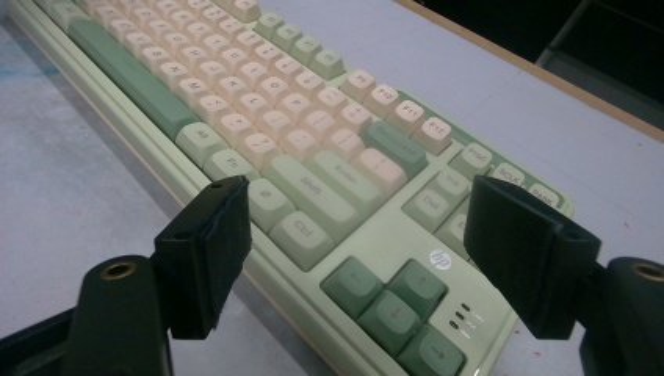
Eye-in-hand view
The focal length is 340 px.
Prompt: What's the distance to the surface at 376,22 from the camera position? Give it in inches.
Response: 15.0 in

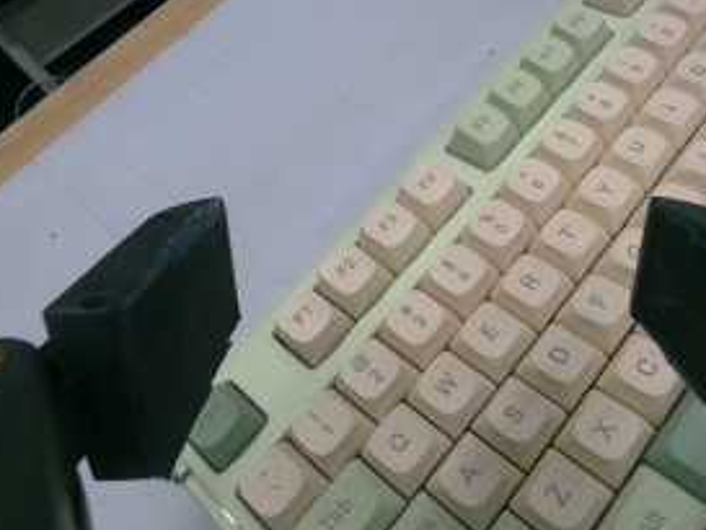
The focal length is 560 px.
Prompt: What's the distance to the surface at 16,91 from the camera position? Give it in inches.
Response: 58.0 in

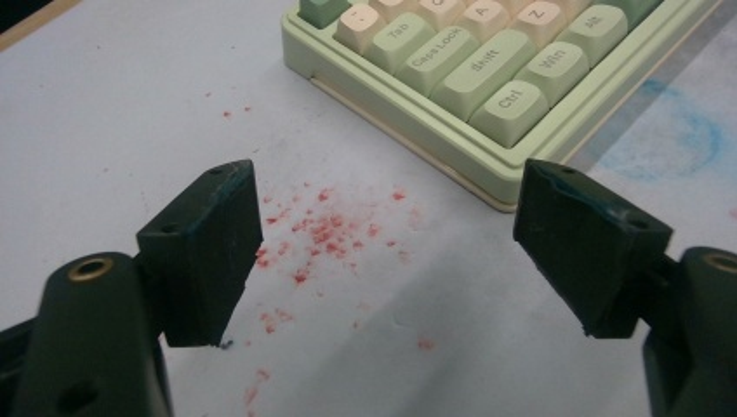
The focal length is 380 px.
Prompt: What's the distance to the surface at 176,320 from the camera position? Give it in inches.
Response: 3.0 in

